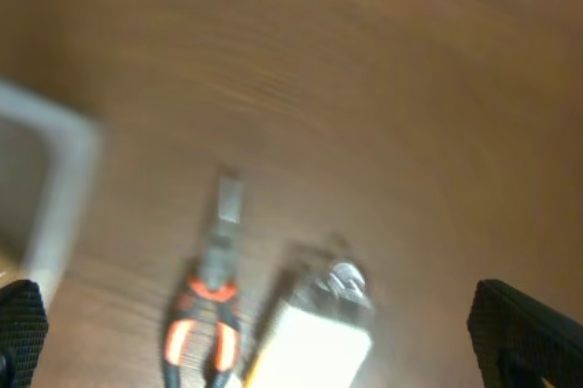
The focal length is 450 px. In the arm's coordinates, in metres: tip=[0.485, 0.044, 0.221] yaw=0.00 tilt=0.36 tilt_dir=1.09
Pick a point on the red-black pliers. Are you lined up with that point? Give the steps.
Red-black pliers: pixel (210, 289)
Spot straight below the gripper: (197, 154)
Gap right in the image ≈ 0.008 m
Gap up in the image ≈ -0.101 m
Image right, in the arm's axes = (cos(yaw), sin(yaw)) = (cos(0.00), sin(0.00)) = (1.000, 0.000)
Image up, in the arm's axes = (-sin(yaw), cos(yaw)) = (0.000, 1.000)
Move = gap right * image right + gap up * image up = 0.008 * (1.000, 0.000) + (-0.101) * (0.000, 1.000) = (0.008, -0.101) m
Goal = tip + move = (0.485, 0.044) + (0.008, -0.101) = (0.493, -0.057) m
Distance to move = sqrt(0.008^2 + (-0.101)^2) = 0.101 m
Lined up (within 0.02 m)? 0.101 >= 0.02, so no
